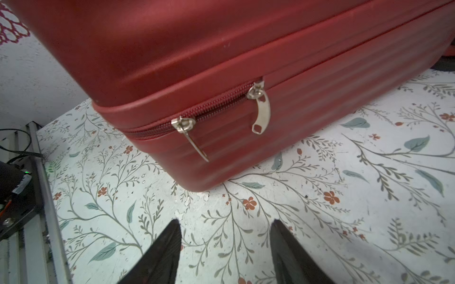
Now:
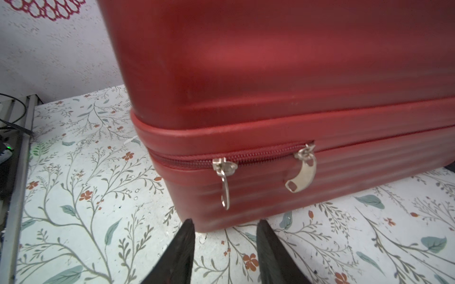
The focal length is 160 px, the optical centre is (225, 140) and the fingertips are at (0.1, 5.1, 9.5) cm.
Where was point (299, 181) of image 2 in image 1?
[260, 121]
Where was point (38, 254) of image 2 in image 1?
[79, 243]
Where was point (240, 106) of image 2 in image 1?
[175, 64]
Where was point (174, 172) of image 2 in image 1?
[148, 142]
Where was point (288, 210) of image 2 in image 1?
[276, 152]
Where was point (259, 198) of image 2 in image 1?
[242, 146]
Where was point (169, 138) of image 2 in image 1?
[125, 113]
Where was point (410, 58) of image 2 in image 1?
out of view
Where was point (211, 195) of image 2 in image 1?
[192, 154]
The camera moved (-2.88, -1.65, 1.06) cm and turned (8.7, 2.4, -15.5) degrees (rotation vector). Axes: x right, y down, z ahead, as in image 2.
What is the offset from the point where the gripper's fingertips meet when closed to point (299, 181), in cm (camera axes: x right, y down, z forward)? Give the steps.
Match in image 1: (260, 121)
Lens distortion: small
Corrected for the turn = (260, 121) rotated by (-8.7, -2.4, 15.5) degrees = (254, 154)
Parallax in x = 254 - 299 = -45 px
Pixels from centre = 254 - 225 = 29 px
Depth = (focal length * move right - pixels from centre * move ahead) / parallax = (160 * (-2.88) - 29 * 1.06) / (-45) = (-460.8 - 30.74) / (-45) = -491.54 / (-45) = 10.9 cm
Right of the camera: about 5.1 cm
Down from the camera: about 2.6 cm
Offset = (right, down, depth) - fingertips = (5.1, 2.6, 10.9) - (0.1, 5.1, 9.5) = (5.0, -2.5, 1.4) cm
Between the fingers? no
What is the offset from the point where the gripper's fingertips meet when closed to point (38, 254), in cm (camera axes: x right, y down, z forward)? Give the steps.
Match in image 1: (79, 243)
Lens distortion: small
Corrected for the turn = (79, 243) rotated by (-8.7, -2.4, 15.5) degrees = (21, 234)
Parallax in y = 234 - 254 = -20 px
Pixels from centre = 234 - 140 = 94 px
Depth = (focal length * move down - pixels from centre * move ahead) / parallax = (160 * (-1.65) - 94 * 1.06) / (-20) = (-264 - 99.64) / (-20) = -363.64 / (-20) = 18.2 cm
Right of the camera: about -21.3 cm
Down from the camera: about 12.2 cm
Offset = (right, down, depth) - fingertips = (-21.3, 12.2, 18.2) - (0.1, 5.1, 9.5) = (-21.4, 7.1, 8.7) cm
Between the fingers? no
